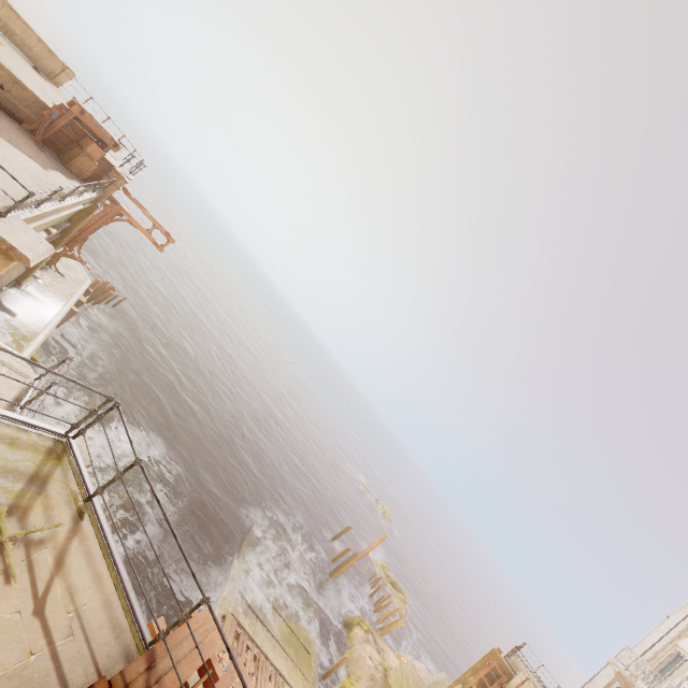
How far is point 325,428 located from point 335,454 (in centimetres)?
1011

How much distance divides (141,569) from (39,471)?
12.7 meters

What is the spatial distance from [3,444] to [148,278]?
1675 inches

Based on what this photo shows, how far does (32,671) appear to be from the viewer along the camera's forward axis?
3.47m

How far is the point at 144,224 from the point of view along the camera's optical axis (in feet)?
198

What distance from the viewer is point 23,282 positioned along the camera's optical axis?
16219 mm

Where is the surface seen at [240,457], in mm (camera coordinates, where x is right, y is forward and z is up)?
(-9042, 29984, -9885)

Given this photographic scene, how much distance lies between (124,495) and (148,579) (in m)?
3.76

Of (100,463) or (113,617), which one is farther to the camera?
(100,463)

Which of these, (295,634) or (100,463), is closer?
(100,463)

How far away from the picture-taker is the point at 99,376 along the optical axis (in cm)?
2091

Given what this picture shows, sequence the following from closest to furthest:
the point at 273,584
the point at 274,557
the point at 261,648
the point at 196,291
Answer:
1. the point at 261,648
2. the point at 273,584
3. the point at 274,557
4. the point at 196,291

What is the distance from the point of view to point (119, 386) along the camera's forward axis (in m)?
22.0

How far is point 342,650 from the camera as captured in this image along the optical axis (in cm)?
2206

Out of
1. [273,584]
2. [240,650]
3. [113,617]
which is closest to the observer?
[113,617]

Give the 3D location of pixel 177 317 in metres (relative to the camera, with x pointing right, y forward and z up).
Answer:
(-19.90, 41.22, 3.16)

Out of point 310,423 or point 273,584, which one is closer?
point 273,584

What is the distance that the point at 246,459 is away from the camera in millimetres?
30797

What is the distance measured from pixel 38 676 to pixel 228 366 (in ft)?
144

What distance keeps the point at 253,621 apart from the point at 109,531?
1549 cm

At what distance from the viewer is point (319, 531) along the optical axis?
111 feet

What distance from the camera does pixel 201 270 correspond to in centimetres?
7831

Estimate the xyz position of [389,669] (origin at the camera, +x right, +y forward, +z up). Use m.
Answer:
(2.87, 21.64, -20.46)
